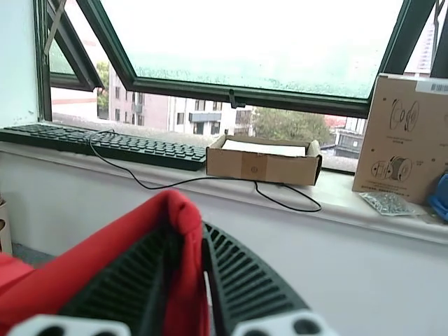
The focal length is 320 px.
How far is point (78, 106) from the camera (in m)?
1.00
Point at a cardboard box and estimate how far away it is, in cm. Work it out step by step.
Location: (403, 157)
Endpoints: (397, 193), (419, 78)
Apparent size = sqrt((419 - 397)^2 + (193 - 78)^2) = 117 px
True size: about 19.1 cm
Distance from the camera = focal length * true size / apparent size = 320 * 19.1 / 117 = 52.2 cm
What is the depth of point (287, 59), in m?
0.71
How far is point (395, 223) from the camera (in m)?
0.48
